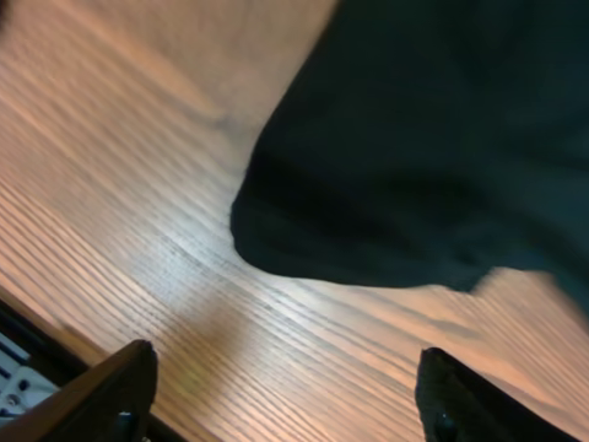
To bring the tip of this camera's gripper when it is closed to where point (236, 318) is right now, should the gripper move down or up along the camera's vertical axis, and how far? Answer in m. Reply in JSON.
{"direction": "down", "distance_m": 0.026}

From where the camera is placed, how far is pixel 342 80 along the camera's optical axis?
19.4 centimetres

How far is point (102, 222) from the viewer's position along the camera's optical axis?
9.48 inches

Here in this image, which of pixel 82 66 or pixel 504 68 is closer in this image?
pixel 504 68

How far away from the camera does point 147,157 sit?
0.731ft

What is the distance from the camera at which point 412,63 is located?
0.611ft

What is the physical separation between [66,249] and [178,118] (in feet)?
0.386

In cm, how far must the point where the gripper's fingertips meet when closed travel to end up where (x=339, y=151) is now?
13.2

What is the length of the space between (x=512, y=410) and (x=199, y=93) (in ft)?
0.631

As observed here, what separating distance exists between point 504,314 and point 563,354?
0.041 meters

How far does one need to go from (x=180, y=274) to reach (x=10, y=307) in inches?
5.39

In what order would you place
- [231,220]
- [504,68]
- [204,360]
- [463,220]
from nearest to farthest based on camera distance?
[504,68] < [463,220] < [231,220] < [204,360]

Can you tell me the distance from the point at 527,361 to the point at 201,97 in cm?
23.1

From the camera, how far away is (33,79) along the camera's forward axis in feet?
0.719

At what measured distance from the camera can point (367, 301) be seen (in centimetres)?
22.8

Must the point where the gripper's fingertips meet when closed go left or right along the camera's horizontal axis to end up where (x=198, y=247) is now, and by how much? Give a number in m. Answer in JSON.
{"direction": "left", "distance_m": 0.055}

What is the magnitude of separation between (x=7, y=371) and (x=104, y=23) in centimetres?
22.2

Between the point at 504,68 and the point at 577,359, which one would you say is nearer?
the point at 504,68

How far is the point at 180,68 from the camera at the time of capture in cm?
20.4

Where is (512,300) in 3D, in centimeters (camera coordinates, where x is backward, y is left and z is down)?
(-21.4, -11.7, 4.3)

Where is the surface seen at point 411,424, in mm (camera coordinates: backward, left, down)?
(-250, -74, 128)

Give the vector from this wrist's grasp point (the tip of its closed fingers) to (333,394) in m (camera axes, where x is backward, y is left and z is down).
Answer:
(-0.158, -0.027, 0.076)

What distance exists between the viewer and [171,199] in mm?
228

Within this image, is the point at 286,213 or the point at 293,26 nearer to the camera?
the point at 293,26

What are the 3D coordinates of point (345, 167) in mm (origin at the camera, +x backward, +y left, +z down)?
(-207, -26, -28)

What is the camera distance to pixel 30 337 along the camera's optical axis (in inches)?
10.76

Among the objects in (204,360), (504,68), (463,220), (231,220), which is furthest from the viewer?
(204,360)
